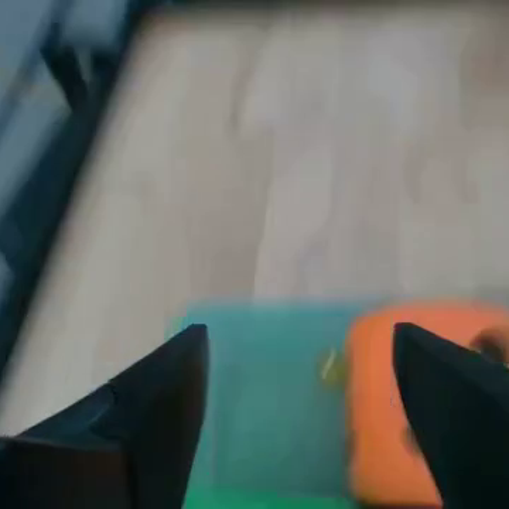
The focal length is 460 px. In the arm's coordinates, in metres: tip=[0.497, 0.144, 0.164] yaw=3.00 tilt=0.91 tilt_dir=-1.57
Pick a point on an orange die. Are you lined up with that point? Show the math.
Orange die: at (379, 410)
Where the gripper would land if lowered vertically: (331, 448)
Error right in the image ~ 0.021 m
Error up in the image ~ -0.001 m
Image right, in the arm's axes = (cos(yaw), sin(yaw)) = (cos(3.00), sin(3.00)) = (-0.990, 0.141)
Image up, in the arm's axes = (-sin(yaw), cos(yaw)) = (-0.141, -0.990)
Move = error right * image right + error up * image up = 0.021 * (-0.990, 0.141) + (-0.001) * (-0.141, -0.990) = (-0.021, 0.004) m
Goal = tip + move = (0.497, 0.144) + (-0.021, 0.004) = (0.476, 0.148) m
Length of the move = sqrt((-0.021)**2 + 0.004**2) = 0.021 m
Lined up (within 0.02 m)? 0.021 >= 0.02, so no
